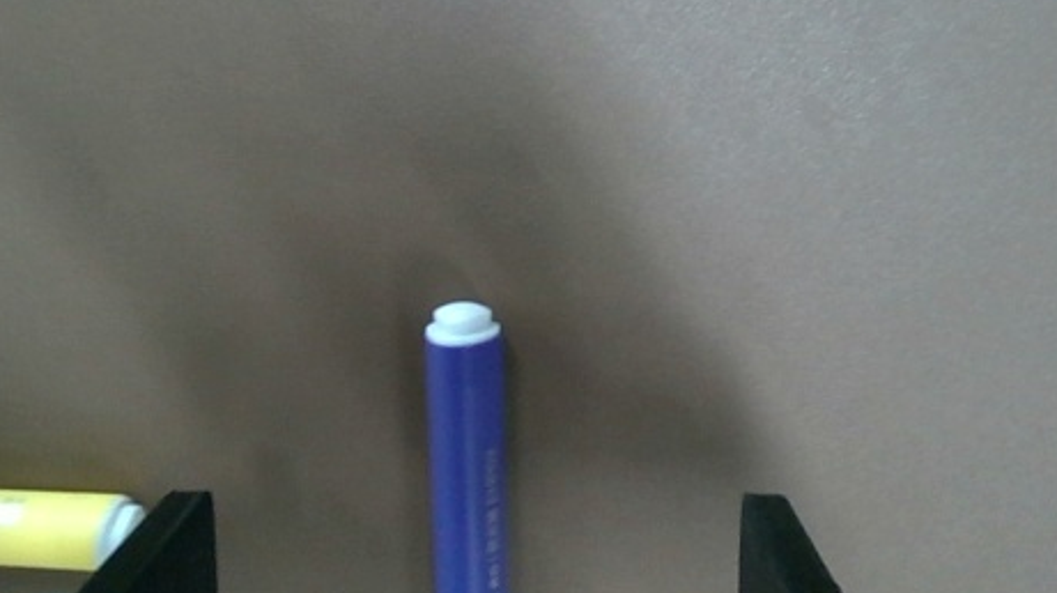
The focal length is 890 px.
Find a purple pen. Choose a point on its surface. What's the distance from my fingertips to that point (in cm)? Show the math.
Where the fingertips would meet: at (479, 514), depth ≈ 16.4 cm
Purple pen: at (472, 516), depth ≈ 18.3 cm
Ahead = object depth - fingertip depth = 18.3 - 16.4 = 1.9 cm
Right of the fingertips ≈ -0.3 cm
Down from the fingertips ≈ 0.7 cm
Distance = √(ahead² + right² + down²) = √(1.9² + (-0.3)² + 0.7²) = 2.0 cm
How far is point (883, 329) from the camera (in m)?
0.182
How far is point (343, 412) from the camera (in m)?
0.191
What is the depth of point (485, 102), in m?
0.181
